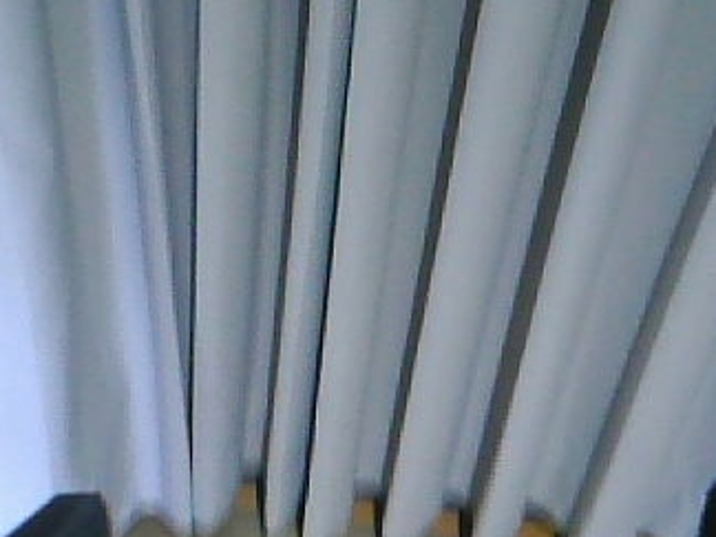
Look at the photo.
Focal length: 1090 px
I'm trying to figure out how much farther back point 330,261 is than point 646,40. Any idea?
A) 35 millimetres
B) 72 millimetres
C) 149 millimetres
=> C
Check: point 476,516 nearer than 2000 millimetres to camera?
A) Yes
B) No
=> A
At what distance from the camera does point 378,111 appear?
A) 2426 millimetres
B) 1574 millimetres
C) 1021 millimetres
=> C
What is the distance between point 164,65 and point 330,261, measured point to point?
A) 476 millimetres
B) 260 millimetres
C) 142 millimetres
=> B
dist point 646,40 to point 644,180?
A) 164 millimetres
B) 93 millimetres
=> A
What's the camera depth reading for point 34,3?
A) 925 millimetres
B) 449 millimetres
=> A
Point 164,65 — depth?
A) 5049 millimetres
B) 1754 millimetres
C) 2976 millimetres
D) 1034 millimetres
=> D
